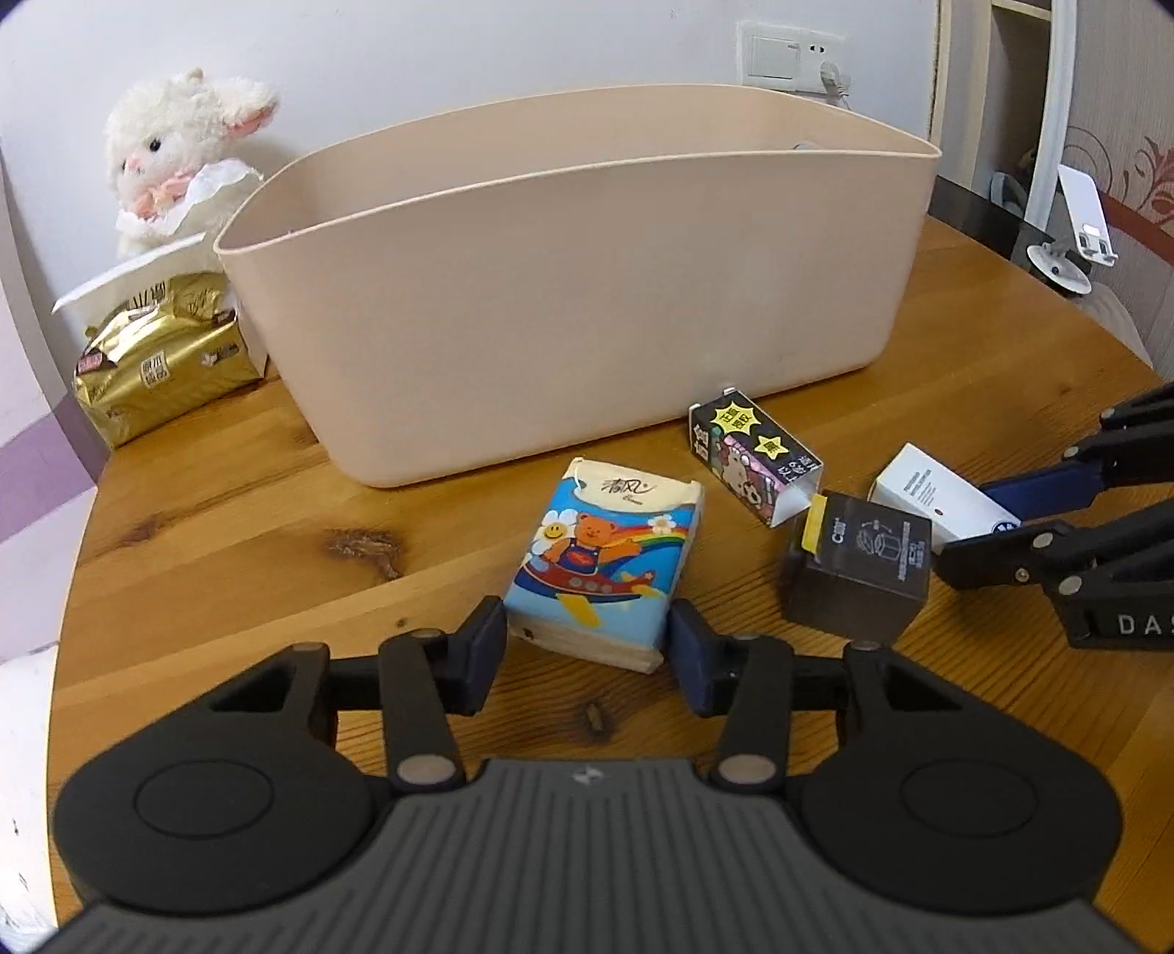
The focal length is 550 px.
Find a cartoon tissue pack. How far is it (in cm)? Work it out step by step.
Position in the image: (606, 558)
Opposite edges: (530, 541), (678, 581)
Apparent size = sqrt((678 - 530)^2 + (581 - 541)^2) = 153 px
Real size ≈ 4.5 cm
Depth = focal length * real size / apparent size = 550 * 4.5 / 153 = 16.2 cm
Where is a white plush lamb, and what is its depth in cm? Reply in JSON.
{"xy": [177, 147], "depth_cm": 25.7}
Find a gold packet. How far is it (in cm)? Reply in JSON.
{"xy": [158, 360], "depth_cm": 25.4}
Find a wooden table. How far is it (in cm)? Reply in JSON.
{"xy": [221, 529], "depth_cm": 21.5}
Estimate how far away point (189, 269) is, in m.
0.258
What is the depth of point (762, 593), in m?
0.177
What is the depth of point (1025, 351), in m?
0.267
